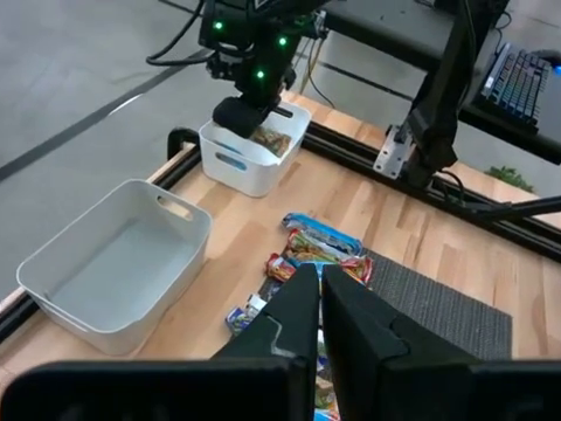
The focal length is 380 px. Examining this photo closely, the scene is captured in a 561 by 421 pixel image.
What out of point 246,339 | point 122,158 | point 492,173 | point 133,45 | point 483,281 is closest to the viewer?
point 246,339

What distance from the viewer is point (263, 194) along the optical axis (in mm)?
644

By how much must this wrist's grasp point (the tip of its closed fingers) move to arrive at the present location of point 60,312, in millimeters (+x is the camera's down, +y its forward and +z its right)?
(85, 278, -238)

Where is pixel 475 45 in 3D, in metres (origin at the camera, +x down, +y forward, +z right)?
(-0.234, 0.529, 0.275)

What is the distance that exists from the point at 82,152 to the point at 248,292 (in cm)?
164.7

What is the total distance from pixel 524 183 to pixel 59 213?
1953 millimetres

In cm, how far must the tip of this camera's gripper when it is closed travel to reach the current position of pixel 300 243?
45.9

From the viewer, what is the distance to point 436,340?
0.207 ft

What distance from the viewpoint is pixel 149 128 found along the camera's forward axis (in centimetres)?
204.4

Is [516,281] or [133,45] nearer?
[516,281]

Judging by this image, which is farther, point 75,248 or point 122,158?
point 122,158

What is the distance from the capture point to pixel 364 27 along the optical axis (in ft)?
2.984

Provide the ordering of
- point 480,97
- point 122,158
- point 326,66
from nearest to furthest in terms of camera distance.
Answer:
point 480,97 < point 122,158 < point 326,66

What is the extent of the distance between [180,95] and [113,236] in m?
1.949

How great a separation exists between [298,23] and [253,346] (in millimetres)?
493

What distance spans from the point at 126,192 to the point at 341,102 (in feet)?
7.228

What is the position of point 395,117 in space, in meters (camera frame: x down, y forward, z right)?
(-0.614, 2.494, 0.761)

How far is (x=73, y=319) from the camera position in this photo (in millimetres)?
382

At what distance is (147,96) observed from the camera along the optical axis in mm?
2231

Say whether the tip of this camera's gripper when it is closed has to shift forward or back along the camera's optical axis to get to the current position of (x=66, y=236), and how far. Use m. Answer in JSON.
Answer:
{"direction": "forward", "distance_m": 0.337}

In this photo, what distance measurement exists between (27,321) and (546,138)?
101.6 cm

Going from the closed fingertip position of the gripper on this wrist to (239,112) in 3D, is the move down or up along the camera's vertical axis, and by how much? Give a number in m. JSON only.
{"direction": "up", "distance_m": 0.155}

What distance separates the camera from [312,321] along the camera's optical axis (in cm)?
7.1

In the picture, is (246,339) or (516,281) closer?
(246,339)

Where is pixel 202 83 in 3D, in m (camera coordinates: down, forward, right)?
(-0.812, 2.433, -0.498)

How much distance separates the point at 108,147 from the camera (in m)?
1.884

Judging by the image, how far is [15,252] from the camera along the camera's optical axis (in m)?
1.420
